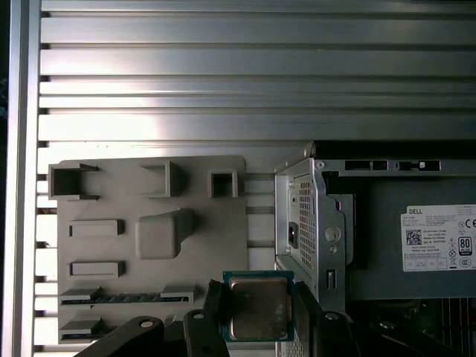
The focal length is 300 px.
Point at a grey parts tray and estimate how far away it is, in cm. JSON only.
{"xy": [151, 227], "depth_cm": 20.2}
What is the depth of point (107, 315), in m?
0.334
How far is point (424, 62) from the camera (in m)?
0.355
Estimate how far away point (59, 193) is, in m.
0.309
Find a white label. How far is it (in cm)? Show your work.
Pixel: (439, 233)
Opposite edges: (438, 206), (438, 270)
Size in the image = 270 - 206 = 64 px
Real size ≈ 4.2 cm
Depth = focal length × real size / size in the image = 300 × 4.2 / 64 = 19.7 cm
